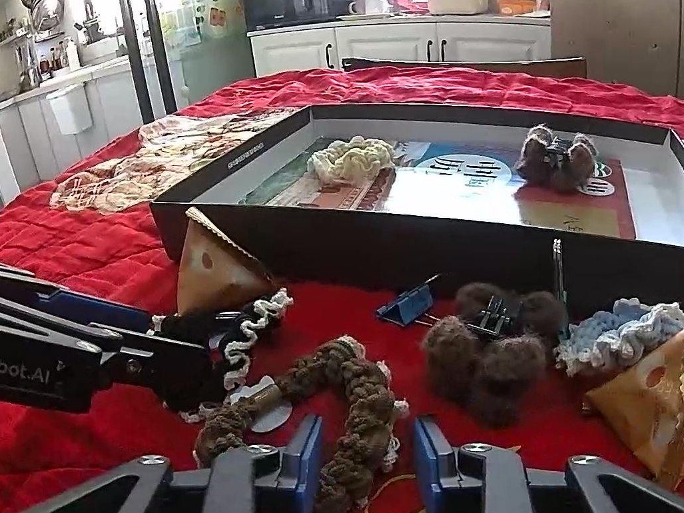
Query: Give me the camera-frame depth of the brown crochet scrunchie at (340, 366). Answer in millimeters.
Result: 174 mm.
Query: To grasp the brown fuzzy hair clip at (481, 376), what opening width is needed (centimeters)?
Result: 4.0 cm.
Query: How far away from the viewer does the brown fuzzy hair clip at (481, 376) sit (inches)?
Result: 6.5 in.
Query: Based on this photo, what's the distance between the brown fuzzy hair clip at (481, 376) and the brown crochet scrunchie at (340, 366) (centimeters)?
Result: 4.9 cm.
